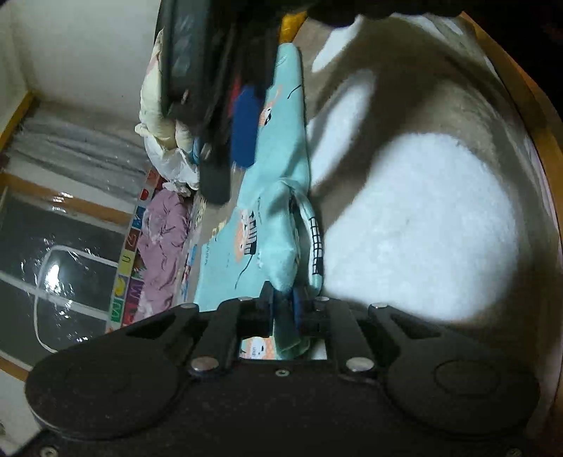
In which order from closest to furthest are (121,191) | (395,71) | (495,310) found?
1. (495,310)
2. (395,71)
3. (121,191)

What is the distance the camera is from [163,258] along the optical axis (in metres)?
1.46

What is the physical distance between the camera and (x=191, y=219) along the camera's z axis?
1.31 meters

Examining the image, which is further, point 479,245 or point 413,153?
point 413,153

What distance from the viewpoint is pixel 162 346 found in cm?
6.2

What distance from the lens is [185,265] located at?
96.8 centimetres

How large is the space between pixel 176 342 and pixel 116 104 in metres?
2.20

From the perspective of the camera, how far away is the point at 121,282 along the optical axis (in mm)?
1536

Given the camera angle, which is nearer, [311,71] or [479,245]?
[479,245]

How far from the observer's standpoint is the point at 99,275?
4.882ft

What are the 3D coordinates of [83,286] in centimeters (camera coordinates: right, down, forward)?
(-141.6, 42.6, 142.2)

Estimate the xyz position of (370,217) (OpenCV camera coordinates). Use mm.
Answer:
(41, -4, 119)

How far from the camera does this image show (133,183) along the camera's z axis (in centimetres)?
171.3

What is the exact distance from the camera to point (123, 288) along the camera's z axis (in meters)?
1.53

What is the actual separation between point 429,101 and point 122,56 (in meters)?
1.82

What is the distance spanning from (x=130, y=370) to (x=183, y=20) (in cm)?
10.7

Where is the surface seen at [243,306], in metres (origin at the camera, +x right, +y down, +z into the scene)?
(-0.016, 0.033, 0.103)

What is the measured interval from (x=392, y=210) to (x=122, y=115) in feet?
7.47

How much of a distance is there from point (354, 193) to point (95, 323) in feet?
6.57

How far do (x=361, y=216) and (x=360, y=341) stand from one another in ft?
0.22

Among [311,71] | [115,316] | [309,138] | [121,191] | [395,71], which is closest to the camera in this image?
[395,71]

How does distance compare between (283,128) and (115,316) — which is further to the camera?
(115,316)

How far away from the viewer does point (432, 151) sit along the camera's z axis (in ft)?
0.32
